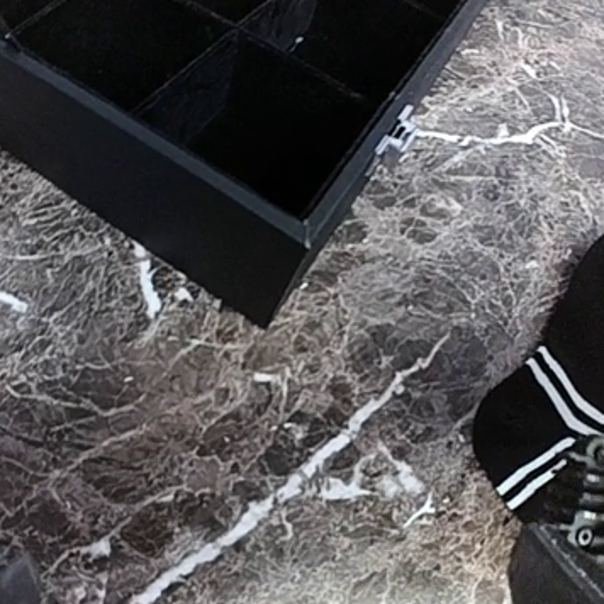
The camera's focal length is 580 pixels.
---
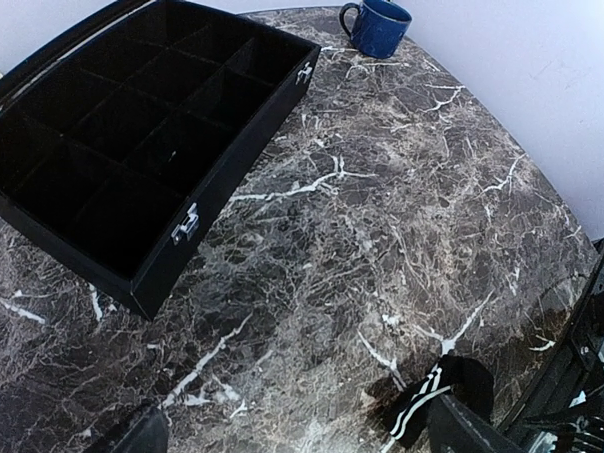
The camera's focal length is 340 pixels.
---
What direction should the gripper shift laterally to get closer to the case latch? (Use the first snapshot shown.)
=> right
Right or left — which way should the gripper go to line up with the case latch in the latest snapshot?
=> left
